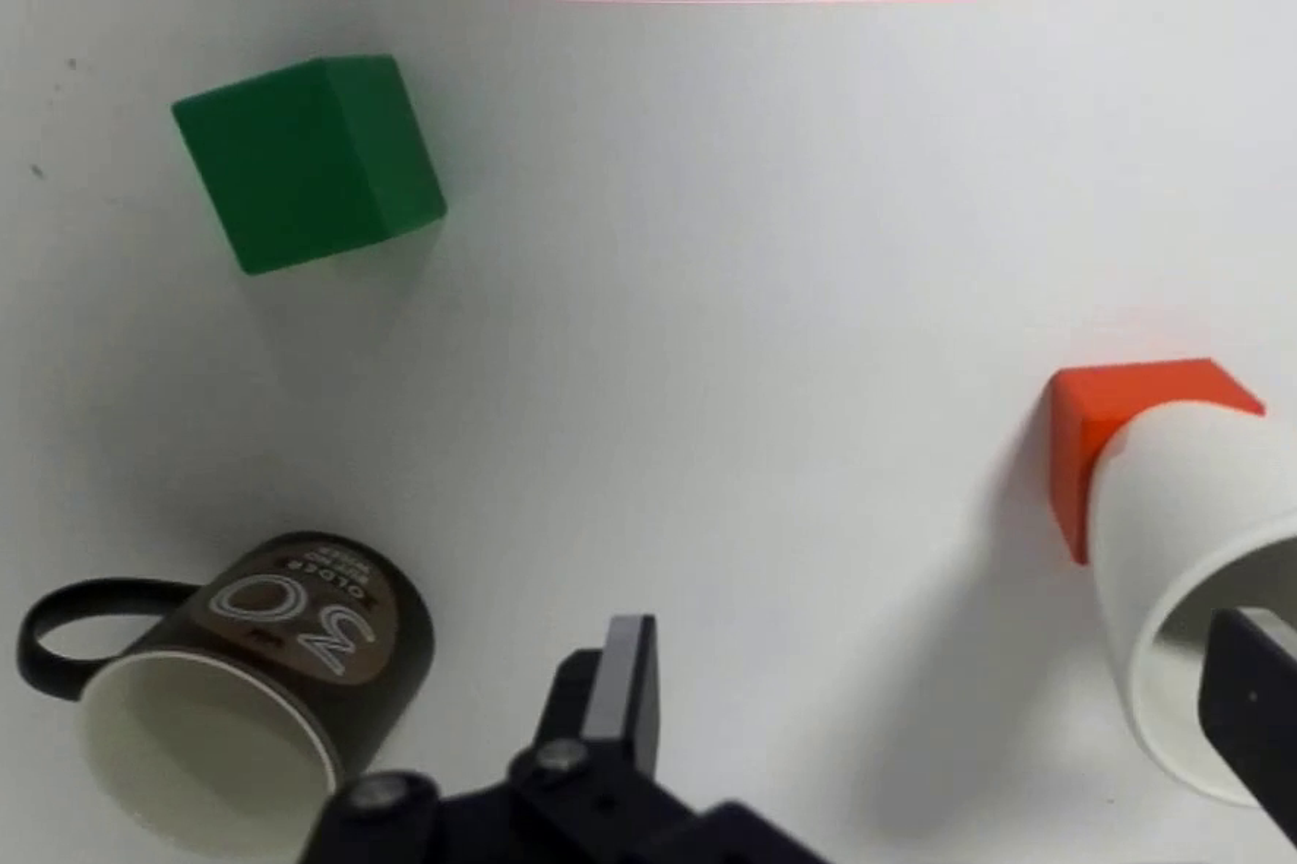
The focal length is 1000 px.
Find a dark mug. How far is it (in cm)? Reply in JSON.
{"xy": [323, 655], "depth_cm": 34.1}
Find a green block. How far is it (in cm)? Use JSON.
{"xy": [304, 141], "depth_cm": 28.1}
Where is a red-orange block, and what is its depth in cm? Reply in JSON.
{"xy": [1103, 396], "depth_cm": 30.3}
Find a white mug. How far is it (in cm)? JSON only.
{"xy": [1233, 524], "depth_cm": 19.6}
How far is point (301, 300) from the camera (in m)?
0.355
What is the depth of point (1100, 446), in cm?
29.4
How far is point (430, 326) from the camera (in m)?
0.353
